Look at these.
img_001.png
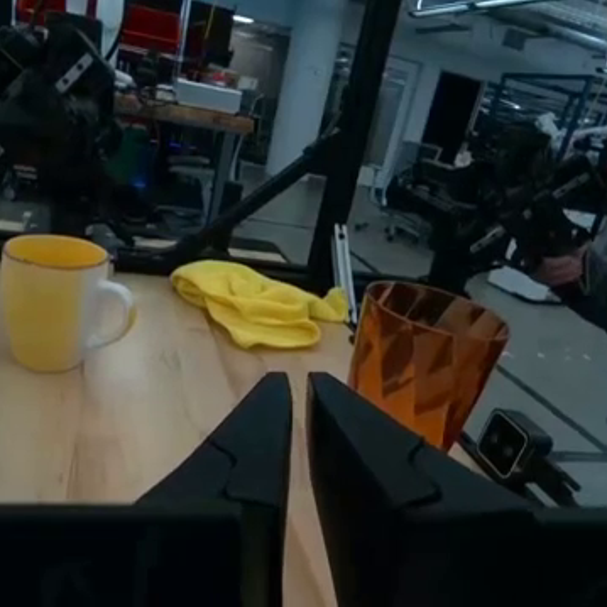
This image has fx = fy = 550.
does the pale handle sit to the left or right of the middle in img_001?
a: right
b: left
b
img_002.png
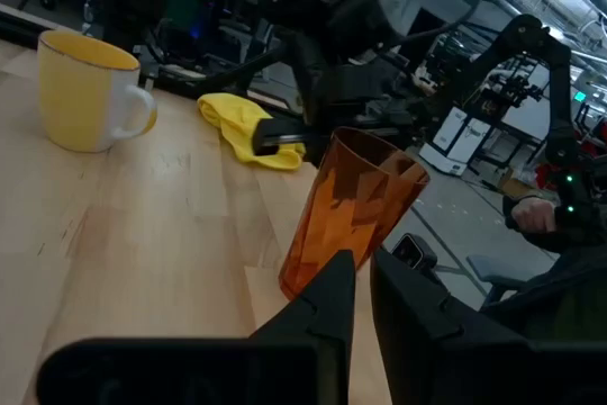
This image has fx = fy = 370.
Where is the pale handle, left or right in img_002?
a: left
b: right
a
